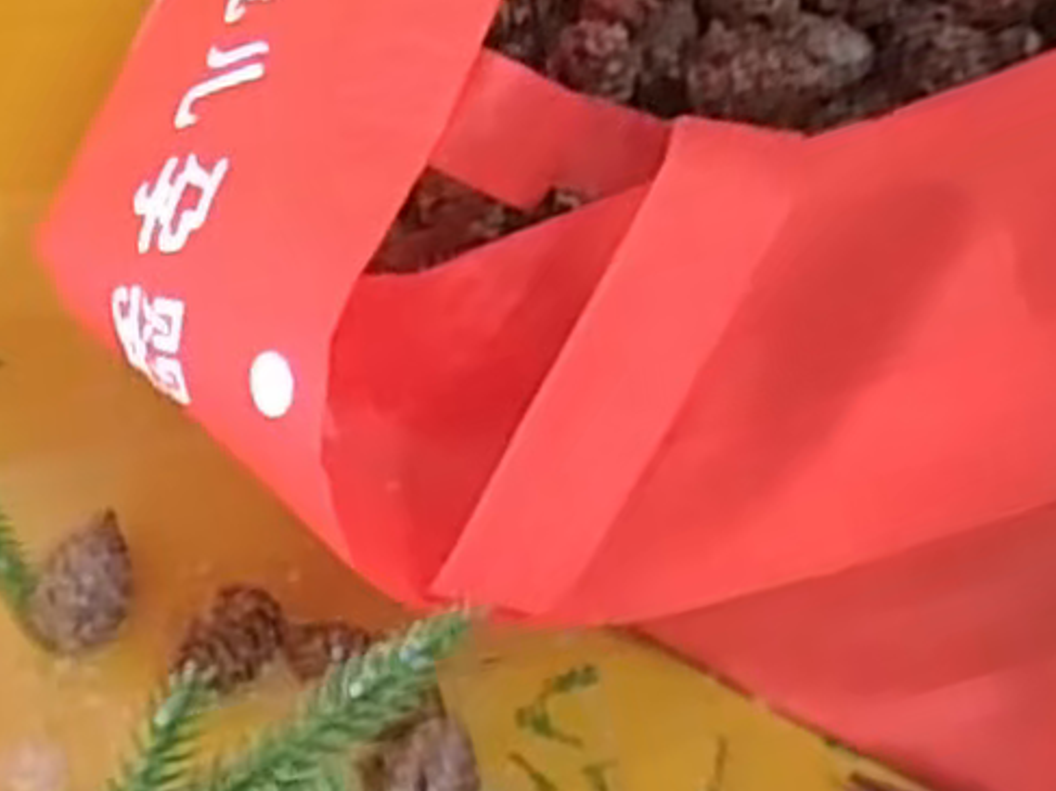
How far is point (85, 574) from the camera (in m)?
0.406
